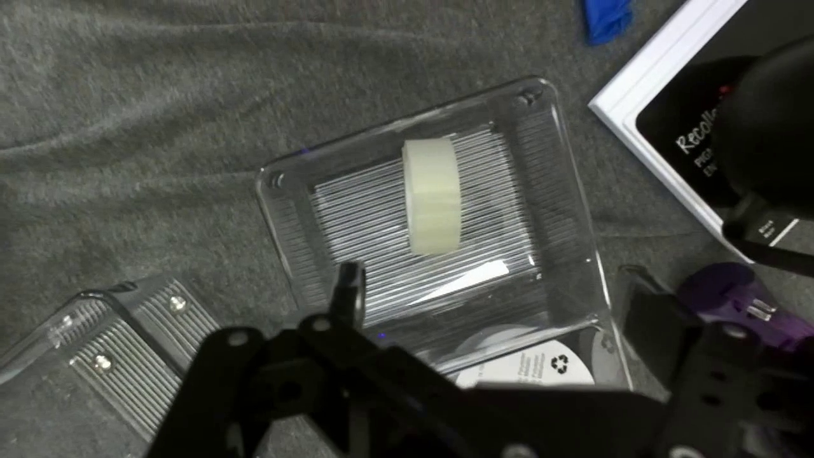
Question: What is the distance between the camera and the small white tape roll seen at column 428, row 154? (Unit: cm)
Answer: 20.3 cm or so.

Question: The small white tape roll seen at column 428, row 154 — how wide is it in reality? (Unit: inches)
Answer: My estimate is 1.0 in.

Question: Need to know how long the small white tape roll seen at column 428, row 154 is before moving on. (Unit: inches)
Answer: It's about 2.1 in long.

